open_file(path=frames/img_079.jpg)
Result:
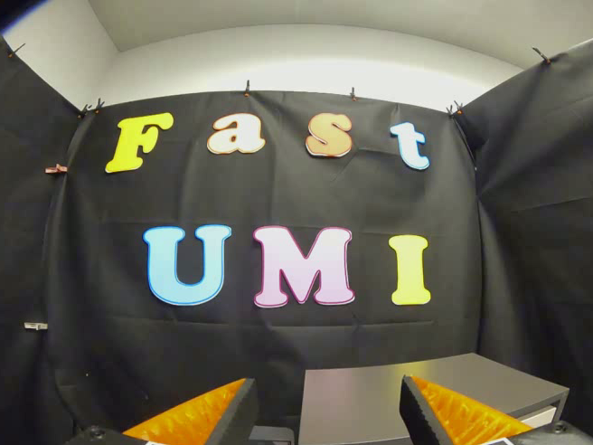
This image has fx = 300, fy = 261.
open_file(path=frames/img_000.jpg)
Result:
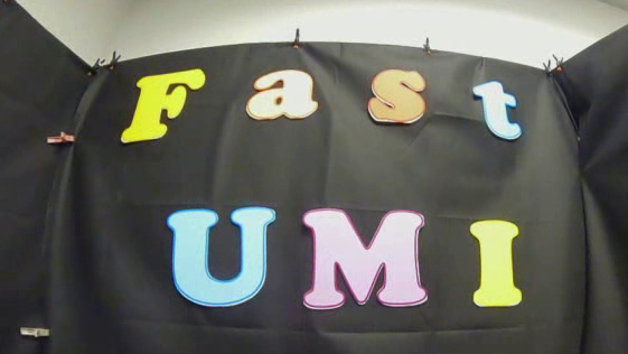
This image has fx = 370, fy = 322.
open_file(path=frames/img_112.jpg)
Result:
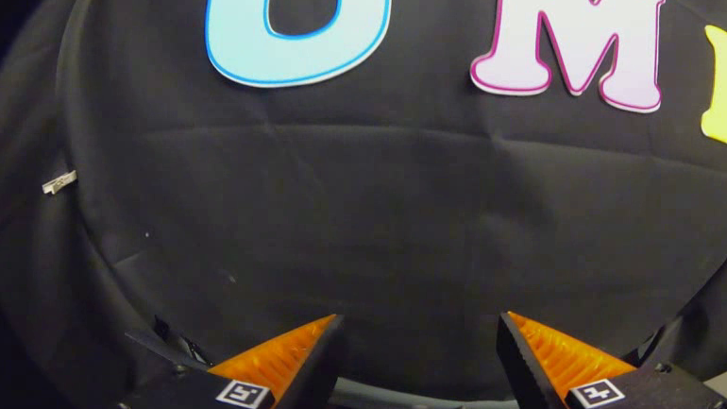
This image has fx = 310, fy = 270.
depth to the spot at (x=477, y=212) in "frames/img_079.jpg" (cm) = 109.0
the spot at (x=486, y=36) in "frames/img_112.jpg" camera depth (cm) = 32.5
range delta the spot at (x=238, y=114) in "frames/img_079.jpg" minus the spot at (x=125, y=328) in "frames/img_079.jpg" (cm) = 37.4
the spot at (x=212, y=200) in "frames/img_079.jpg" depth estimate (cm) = 108.3
